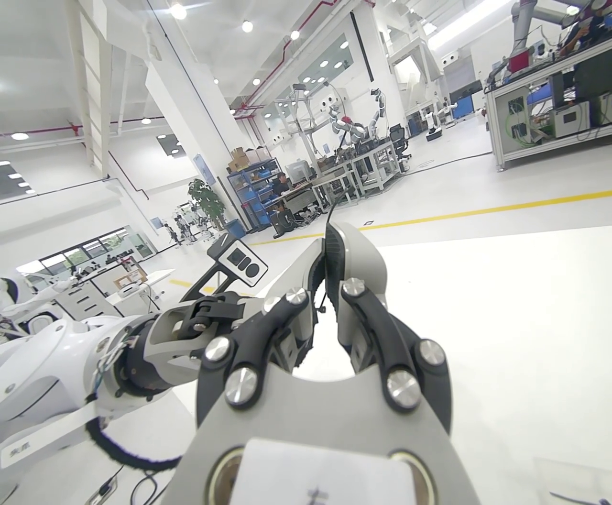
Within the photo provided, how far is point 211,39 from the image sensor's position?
435.5cm

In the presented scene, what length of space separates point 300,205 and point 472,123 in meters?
4.655

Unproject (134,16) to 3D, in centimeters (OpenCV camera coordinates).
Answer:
(-264.9, -306.4, 294.2)

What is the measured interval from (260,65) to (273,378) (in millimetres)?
7222

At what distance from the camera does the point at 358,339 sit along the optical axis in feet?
0.265

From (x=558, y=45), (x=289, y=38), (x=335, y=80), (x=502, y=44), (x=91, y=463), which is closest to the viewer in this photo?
(x=91, y=463)

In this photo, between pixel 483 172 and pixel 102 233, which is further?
pixel 102 233

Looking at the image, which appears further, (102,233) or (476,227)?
(102,233)

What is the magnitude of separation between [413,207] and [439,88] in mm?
4669

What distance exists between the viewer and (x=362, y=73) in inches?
222.23

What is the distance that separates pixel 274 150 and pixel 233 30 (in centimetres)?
248.9

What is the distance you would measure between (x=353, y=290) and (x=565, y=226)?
202.1 cm

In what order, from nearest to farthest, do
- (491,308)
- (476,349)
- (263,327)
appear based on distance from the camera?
(263,327) → (476,349) → (491,308)

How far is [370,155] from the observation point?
3764 millimetres

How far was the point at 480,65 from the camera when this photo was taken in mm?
4674

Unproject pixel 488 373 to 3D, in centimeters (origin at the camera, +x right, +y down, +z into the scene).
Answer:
(21.0, 17.6, 27.3)

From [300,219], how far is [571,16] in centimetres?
406.4

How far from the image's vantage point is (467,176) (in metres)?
2.869

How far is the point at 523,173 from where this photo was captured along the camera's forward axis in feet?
7.459

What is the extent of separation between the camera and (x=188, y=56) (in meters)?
3.672

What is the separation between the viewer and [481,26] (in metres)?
4.619

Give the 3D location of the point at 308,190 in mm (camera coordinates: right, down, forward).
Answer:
(-307, -892, 4142)

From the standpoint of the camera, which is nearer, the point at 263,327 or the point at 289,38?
the point at 263,327
